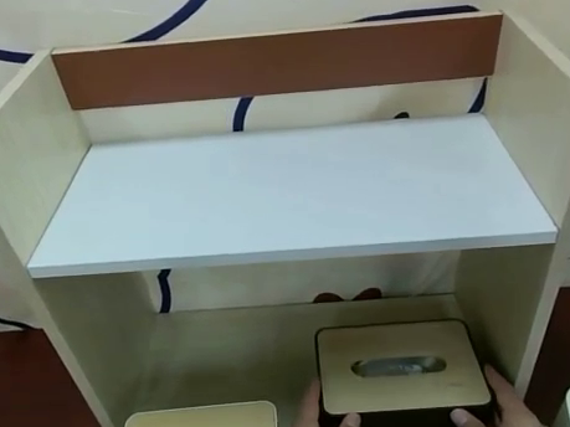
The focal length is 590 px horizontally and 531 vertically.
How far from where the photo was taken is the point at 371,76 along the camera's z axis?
528 millimetres

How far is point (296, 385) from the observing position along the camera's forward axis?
0.616m

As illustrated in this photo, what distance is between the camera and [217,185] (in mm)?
527

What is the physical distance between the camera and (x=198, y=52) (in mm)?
514

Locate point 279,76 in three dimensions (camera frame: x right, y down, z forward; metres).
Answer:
(-0.005, -0.135, 0.529)

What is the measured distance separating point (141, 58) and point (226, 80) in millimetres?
76

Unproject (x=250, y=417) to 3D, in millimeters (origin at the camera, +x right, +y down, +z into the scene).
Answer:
(-31, 205, 531)

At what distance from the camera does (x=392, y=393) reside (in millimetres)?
554

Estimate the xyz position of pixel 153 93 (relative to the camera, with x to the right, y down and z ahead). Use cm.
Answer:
(-11.8, -12.0, 53.5)

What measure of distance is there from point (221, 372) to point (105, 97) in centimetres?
34.6

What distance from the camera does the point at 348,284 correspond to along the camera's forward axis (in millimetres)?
736

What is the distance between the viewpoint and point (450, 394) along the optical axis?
54.4cm

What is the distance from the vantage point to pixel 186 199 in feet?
1.661

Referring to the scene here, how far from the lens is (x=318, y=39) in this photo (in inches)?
19.98
